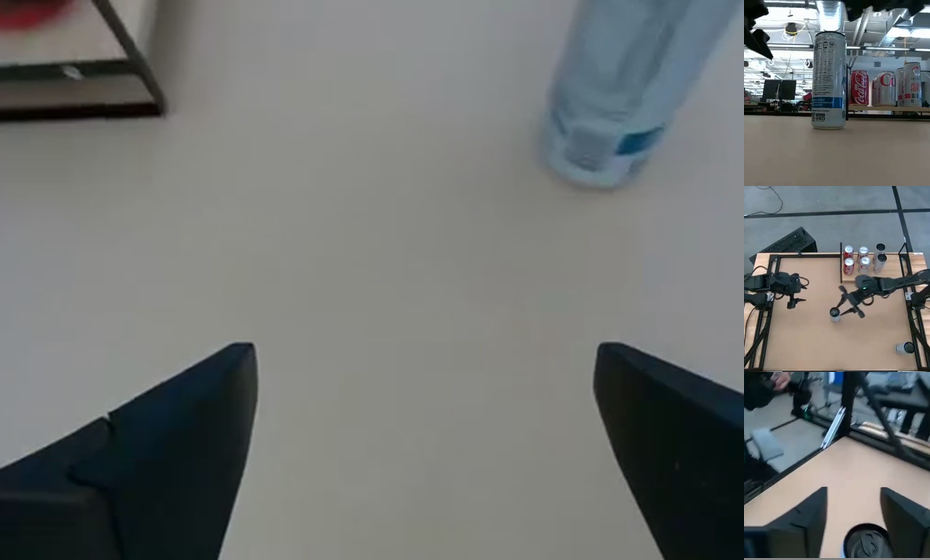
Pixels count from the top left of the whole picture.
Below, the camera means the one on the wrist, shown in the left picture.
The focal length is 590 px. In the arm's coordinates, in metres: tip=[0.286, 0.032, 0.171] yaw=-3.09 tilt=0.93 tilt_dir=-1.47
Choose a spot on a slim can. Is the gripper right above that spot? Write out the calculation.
Slim can: at (639, 62)
Where the gripper would land: (424, 525)
Offset right in the picture ≈ 0.083 m
Offset up in the picture ≈ 0.130 m
Picture right, in the arm's axes = (cos(yaw), sin(yaw)) = (cos(-3.09), sin(-3.09)) = (-0.999, -0.052)
Picture up, in the arm's axes = (-sin(yaw), cos(yaw)) = (0.052, -0.999)
Move = offset right × picture right + offset up × picture up = 0.083 × (-0.999, -0.052) + 0.130 × (0.052, -0.999) = (-0.076, -0.134) m
Target = tip + move = (0.286, 0.032) + (-0.076, -0.134) = (0.210, -0.102) m
Length of the move = √((-0.076)² + (-0.134)²) = 0.154 m
Lined up (within 0.02 m)? 0.154 ≥ 0.02, so no
